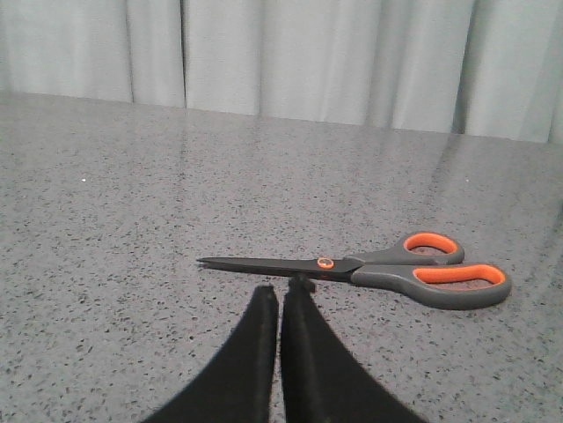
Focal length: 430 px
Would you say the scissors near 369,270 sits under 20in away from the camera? yes
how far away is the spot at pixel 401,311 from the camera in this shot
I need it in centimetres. 25.8cm
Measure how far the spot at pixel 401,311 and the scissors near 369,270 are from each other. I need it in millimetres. 32mm
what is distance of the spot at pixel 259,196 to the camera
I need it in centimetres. 38.0cm
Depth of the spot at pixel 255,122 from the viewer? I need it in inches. 23.2in
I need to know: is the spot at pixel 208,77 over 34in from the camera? no
